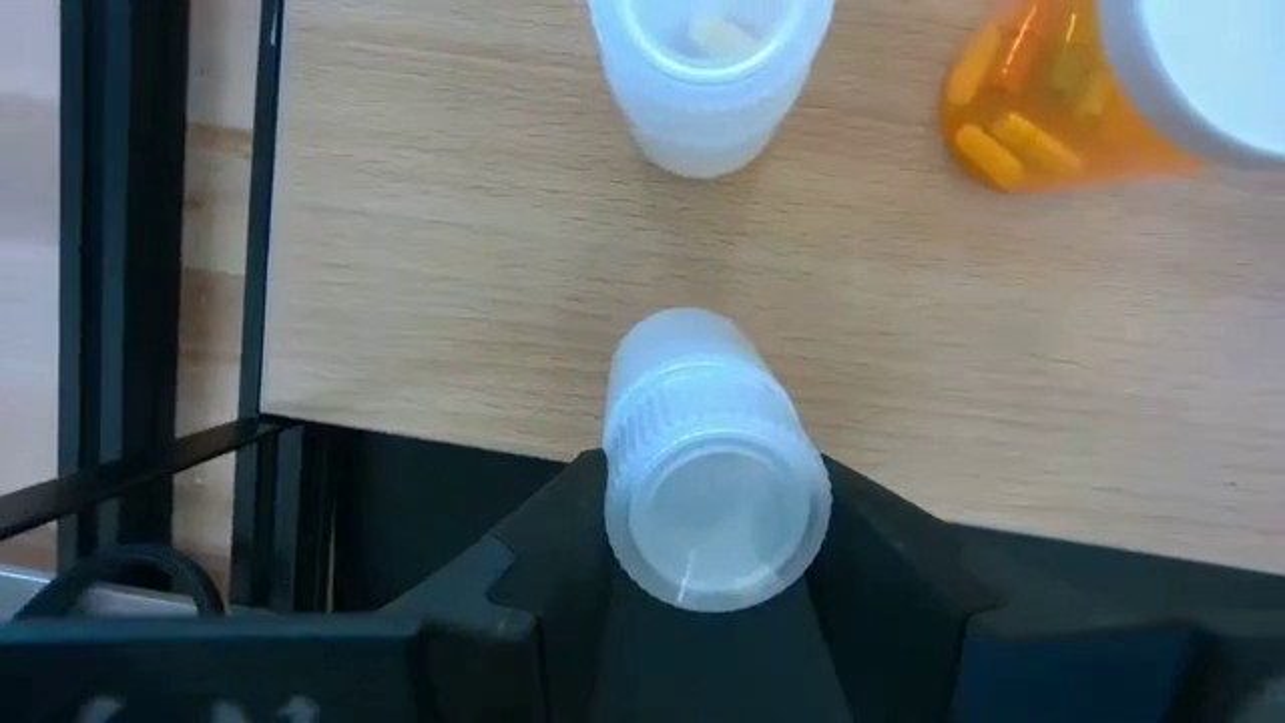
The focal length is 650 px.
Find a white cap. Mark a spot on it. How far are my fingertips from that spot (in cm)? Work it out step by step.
Where the fingertips would meet: at (708, 481), depth ≈ 11.0 cm
White cap: at (715, 470), depth ≈ 8.8 cm
Ahead = object depth - fingertip depth = 8.8 - 11.0 = -2.2 cm
Right of the fingertips ≈ -0.1 cm
Down from the fingertips ≈ -0.5 cm
Total distance = sqrt(ahead^2 + right^2 + down^2) = sqrt((-2.2)^2 + (-0.1)^2 + (-0.5)^2) = 2.3 cm
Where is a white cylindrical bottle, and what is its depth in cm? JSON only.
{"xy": [707, 59], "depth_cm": 8.1}
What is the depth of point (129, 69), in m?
0.173
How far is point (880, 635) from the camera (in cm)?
7.5
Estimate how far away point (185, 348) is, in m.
0.201
